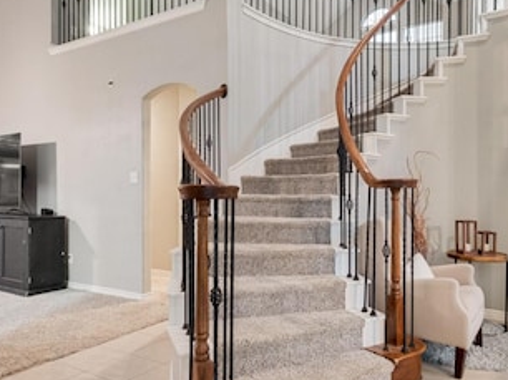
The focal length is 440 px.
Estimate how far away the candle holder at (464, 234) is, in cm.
386.7
